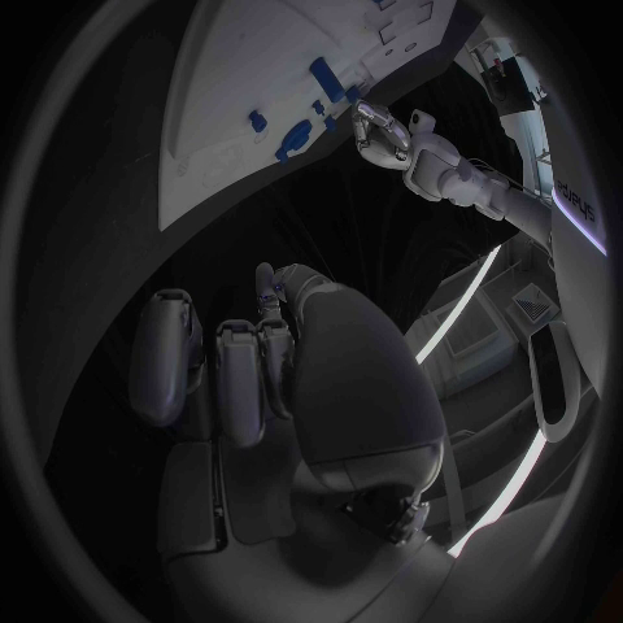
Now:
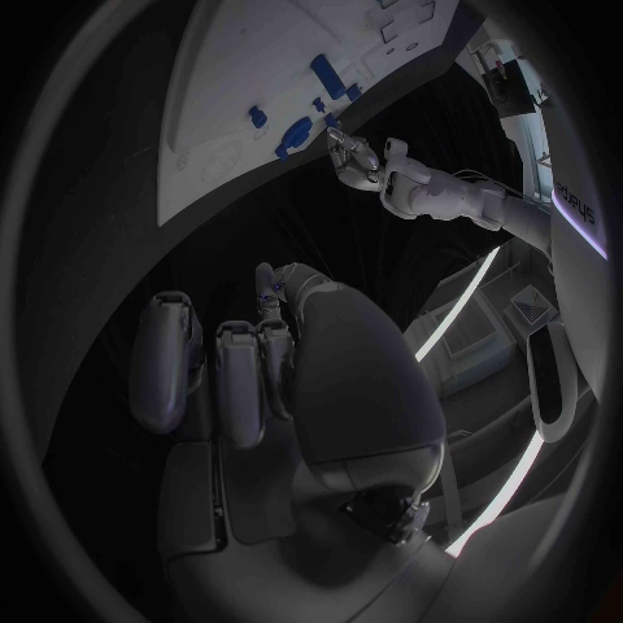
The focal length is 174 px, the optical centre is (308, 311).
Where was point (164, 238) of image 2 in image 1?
[165, 243]
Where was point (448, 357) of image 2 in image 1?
[450, 357]
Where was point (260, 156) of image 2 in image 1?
[260, 159]
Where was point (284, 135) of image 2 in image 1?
[284, 138]
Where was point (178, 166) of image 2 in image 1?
[179, 172]
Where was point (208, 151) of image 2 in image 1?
[208, 156]
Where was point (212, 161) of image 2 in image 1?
[212, 166]
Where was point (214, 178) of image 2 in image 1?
[215, 182]
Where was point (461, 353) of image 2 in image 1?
[463, 353]
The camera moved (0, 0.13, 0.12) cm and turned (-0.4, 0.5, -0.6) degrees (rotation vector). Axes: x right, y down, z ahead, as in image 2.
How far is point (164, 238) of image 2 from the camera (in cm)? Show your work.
Match in image 1: (165, 243)
Lens distortion: too large to triangulate
Depth by eye ≈ 20.1 cm
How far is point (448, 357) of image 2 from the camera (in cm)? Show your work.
Match in image 1: (450, 357)
Lens distortion: too large to triangulate
Depth by eye ≈ 149.8 cm
